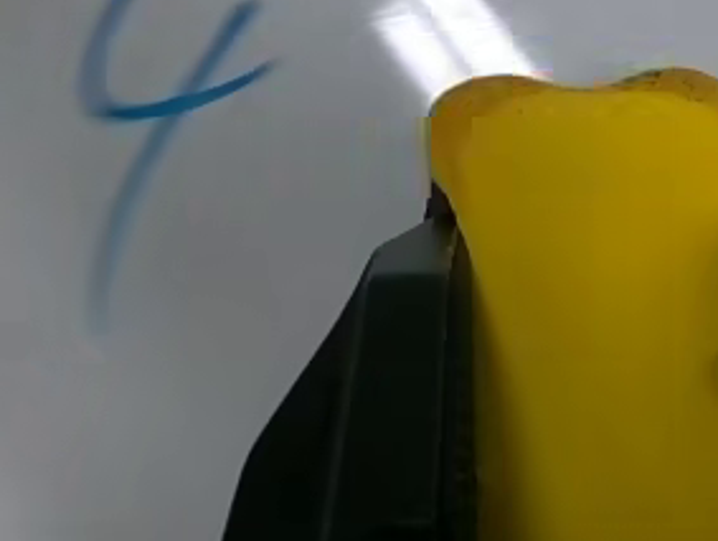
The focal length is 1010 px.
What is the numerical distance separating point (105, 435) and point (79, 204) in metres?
0.03

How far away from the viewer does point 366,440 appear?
0.230 ft

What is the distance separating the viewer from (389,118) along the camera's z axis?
129 mm

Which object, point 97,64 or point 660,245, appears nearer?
point 660,245

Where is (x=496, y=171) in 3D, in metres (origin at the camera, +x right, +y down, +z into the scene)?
(0.013, -0.010, 0.096)

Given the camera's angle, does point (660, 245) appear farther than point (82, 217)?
No

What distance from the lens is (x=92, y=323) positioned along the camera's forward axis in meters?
0.13

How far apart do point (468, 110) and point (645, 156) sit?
18 mm

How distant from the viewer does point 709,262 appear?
93mm

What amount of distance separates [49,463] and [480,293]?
65 mm

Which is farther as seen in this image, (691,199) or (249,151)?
(249,151)

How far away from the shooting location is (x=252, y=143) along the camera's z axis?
133 millimetres

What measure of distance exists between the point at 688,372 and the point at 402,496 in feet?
0.12

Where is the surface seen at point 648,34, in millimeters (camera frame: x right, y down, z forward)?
(37, -30, 124)

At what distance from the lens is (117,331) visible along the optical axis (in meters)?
0.13

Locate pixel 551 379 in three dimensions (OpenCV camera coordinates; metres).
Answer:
(0.017, 0.010, 0.089)

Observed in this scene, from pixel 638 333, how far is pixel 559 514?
18 millimetres

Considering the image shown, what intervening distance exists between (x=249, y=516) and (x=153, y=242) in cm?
7.1

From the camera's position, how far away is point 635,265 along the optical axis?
0.09 metres

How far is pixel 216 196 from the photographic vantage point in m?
0.13

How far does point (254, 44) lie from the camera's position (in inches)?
5.33
